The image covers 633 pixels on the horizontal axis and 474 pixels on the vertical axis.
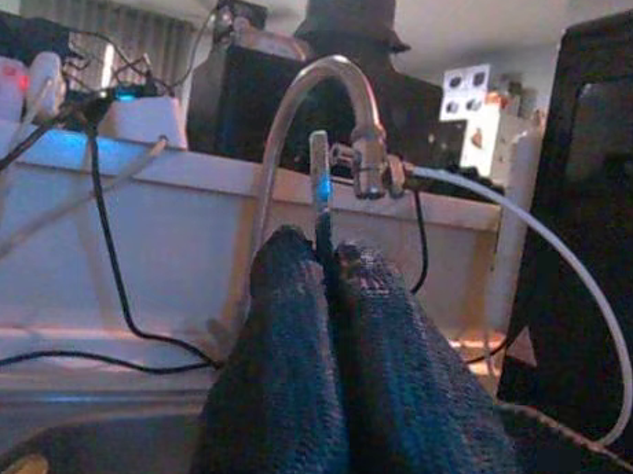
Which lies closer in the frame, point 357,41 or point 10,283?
point 10,283

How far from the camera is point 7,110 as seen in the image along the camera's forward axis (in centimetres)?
52.1

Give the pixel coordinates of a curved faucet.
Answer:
(284,110)

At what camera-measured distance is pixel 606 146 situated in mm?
567

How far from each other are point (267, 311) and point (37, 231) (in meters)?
0.515

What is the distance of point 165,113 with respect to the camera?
20.19 inches

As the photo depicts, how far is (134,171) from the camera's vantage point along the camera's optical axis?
20.26 inches

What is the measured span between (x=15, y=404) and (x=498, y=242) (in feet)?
1.813

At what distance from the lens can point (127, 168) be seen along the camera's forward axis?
1.692 ft

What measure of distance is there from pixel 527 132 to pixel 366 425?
66.4 centimetres

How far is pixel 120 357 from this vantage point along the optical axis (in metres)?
0.560

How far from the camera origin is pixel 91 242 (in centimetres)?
53.8

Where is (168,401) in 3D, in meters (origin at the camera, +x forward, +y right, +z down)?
(0.527, -0.144, 0.161)

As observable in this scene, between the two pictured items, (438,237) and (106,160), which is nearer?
(106,160)

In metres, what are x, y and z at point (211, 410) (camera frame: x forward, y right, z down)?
(0.063, -0.012, 0.020)

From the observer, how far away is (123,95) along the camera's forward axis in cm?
51.5

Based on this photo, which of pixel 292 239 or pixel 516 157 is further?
pixel 516 157

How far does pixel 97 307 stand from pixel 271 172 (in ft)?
0.747
